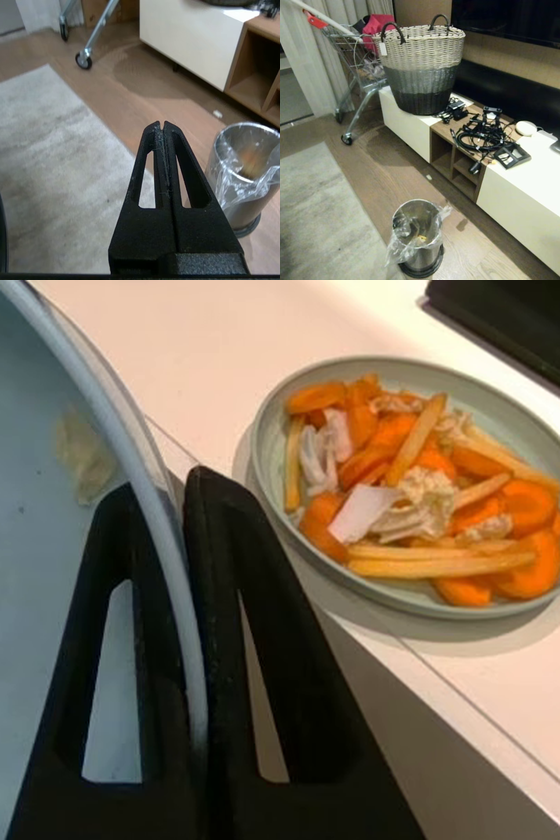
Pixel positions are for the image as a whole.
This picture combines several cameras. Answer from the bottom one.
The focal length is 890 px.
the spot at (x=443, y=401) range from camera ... 55.1 cm
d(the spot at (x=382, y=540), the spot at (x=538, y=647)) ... 9.9 cm
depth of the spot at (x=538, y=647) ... 50.7 cm
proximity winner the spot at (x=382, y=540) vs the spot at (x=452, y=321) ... the spot at (x=382, y=540)
